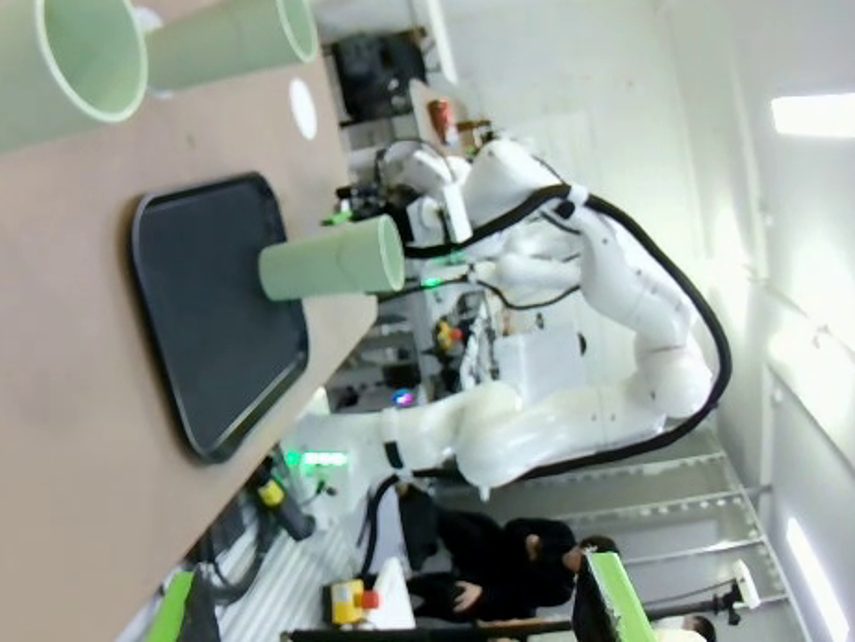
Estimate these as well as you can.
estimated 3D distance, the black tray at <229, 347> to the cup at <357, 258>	17 cm
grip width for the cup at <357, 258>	7 cm
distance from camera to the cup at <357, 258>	75 cm
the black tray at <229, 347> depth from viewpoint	71 cm
